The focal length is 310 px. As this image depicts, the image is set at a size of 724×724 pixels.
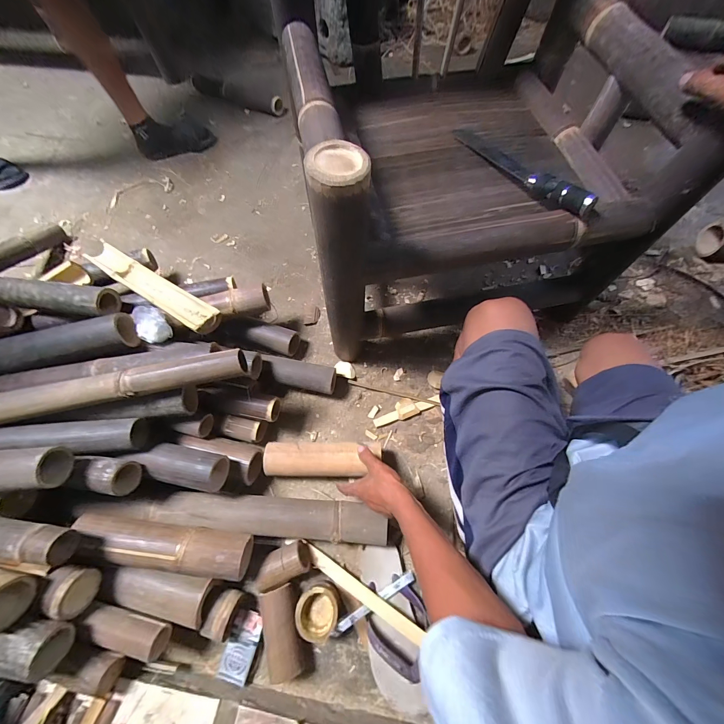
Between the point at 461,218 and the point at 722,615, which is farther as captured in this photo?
the point at 461,218

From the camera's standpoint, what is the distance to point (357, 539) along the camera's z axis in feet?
1.916

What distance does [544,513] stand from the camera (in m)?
0.379

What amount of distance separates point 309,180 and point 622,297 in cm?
93.1

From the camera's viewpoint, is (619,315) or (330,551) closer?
(330,551)

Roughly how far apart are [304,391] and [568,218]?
0.632 m

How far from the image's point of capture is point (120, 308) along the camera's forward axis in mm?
687

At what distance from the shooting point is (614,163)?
3.664 feet

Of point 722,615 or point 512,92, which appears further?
point 512,92

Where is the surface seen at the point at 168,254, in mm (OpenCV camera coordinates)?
(-583, -323, 930)

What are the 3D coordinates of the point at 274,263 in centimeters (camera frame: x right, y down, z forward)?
(-26.4, -29.5, 93.0)

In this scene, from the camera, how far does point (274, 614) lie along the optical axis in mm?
551

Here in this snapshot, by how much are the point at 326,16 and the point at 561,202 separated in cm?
120.5

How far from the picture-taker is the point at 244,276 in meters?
0.913

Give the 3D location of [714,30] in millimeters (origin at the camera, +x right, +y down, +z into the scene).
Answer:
(1256, -1181, 1104)

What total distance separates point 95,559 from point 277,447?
13.13 inches

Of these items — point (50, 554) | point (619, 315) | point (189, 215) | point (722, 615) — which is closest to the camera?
point (722, 615)

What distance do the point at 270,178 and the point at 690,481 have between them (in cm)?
124.3

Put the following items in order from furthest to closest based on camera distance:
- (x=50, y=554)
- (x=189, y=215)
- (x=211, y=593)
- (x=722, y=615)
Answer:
(x=189, y=215), (x=211, y=593), (x=50, y=554), (x=722, y=615)

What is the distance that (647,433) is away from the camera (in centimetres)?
29.8

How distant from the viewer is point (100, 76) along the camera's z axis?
91.3cm

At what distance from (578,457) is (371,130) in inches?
26.50

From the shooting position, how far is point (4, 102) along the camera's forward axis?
1.143 m
